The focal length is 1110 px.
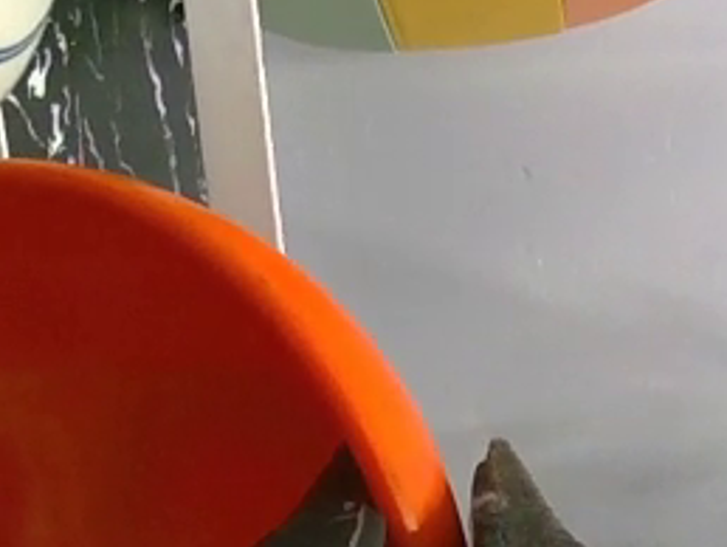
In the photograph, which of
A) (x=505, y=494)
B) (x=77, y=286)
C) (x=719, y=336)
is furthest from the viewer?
(x=719, y=336)

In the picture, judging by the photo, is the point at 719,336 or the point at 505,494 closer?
the point at 505,494

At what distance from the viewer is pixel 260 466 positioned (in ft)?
0.541

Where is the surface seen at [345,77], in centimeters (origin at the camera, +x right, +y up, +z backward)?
(-1.0, 11.4, -65.2)

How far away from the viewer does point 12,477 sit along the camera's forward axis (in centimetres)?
17.9

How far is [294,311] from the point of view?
0.125 meters

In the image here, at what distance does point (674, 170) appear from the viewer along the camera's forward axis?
0.636 metres

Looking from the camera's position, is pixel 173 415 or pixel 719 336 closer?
pixel 173 415

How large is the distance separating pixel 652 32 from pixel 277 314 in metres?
0.547

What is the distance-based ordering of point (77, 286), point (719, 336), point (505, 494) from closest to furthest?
point (505, 494) < point (77, 286) < point (719, 336)

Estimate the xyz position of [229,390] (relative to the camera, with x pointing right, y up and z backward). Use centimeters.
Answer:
(-1.9, -1.7, -16.3)

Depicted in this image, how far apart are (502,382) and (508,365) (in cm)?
1.1

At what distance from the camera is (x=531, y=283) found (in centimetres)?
65.9

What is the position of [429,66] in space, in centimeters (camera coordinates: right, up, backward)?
(3.9, 11.9, -64.4)

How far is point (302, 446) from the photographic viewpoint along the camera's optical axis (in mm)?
158

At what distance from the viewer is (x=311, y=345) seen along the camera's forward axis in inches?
4.76

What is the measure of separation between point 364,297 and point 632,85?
0.201 meters

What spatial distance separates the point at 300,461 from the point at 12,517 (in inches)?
2.09

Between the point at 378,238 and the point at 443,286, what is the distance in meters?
0.048

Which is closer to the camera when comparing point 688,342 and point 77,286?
point 77,286

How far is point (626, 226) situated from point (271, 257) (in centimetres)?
53.5

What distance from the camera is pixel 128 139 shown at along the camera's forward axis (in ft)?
1.476

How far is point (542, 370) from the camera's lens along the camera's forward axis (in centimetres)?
66.8
